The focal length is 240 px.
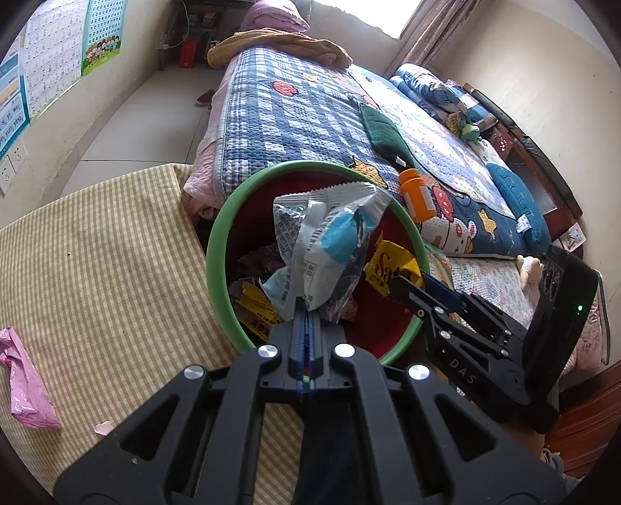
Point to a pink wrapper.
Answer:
(23, 385)

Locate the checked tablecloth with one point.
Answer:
(97, 272)

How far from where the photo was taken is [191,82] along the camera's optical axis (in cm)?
135.7

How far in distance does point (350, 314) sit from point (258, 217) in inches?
7.78

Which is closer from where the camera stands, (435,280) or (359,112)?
(435,280)

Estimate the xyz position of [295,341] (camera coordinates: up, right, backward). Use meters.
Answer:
(-0.037, -0.005, -0.086)

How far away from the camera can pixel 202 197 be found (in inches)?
11.71

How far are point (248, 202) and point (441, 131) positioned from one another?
4.926 ft

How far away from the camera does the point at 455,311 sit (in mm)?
174

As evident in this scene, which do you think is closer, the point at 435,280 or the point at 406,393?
the point at 406,393

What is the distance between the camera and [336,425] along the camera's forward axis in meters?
0.198

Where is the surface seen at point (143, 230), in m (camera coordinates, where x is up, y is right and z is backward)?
(0.018, -0.221, -0.264)

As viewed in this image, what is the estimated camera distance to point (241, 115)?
402 millimetres

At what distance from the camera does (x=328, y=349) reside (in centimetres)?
8.5

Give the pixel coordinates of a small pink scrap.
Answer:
[103, 427]

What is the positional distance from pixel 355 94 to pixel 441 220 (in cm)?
67.6

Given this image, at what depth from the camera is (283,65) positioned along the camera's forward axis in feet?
2.476

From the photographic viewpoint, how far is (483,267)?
0.673 metres

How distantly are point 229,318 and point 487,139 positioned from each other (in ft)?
7.800

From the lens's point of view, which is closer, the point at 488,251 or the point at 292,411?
the point at 292,411
